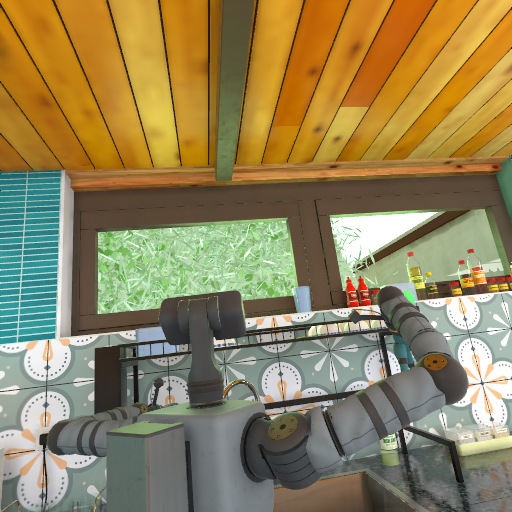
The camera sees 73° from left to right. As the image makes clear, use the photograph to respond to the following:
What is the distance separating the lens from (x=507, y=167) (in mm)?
2152

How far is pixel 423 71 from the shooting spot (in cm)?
137.4

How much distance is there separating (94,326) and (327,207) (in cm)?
137.6

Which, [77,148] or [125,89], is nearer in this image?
[125,89]

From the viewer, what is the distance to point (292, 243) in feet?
6.271

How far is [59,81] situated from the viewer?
121.6cm

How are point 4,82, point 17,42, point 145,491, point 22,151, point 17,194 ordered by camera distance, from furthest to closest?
point 17,194, point 22,151, point 4,82, point 17,42, point 145,491

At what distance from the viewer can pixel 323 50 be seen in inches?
48.10

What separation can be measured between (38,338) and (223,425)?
1.298 meters

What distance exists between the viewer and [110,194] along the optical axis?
6.092 feet

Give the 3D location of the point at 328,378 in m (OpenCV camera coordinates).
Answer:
(0.339, 0.572, 1.623)

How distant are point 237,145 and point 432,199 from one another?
1246 mm

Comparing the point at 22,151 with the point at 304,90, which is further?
the point at 22,151

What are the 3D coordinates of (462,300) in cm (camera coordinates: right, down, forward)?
(108.3, 23.3, 182.3)

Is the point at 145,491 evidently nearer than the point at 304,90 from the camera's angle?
Yes

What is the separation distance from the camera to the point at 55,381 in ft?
4.822

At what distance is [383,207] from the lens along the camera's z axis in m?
2.050

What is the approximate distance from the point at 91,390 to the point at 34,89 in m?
1.193

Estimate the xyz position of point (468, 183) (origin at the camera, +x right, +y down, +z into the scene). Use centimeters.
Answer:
(133.7, -45.6, 218.8)

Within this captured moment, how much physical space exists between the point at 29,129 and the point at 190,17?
847mm

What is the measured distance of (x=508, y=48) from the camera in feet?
4.306

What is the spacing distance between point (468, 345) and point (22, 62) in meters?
2.221

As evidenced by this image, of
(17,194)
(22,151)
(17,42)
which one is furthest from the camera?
(17,194)
